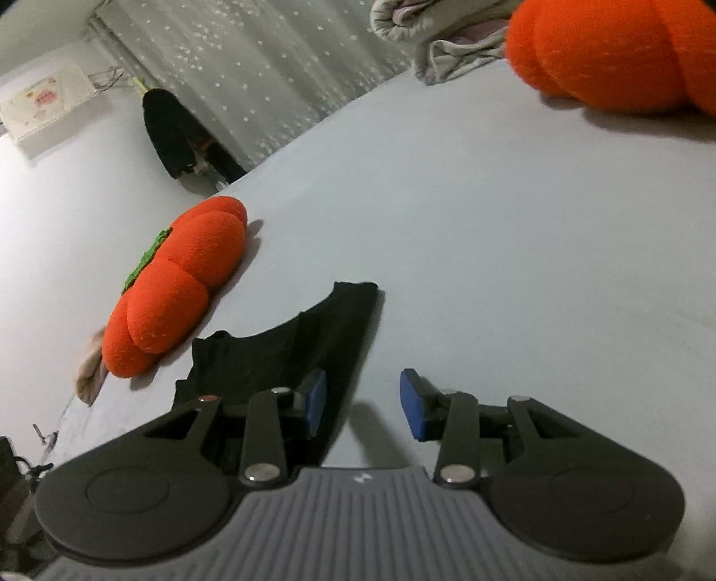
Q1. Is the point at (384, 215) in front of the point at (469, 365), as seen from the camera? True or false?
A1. false

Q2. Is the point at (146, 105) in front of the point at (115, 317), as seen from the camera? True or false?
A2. false

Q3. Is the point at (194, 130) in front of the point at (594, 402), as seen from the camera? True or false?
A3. false

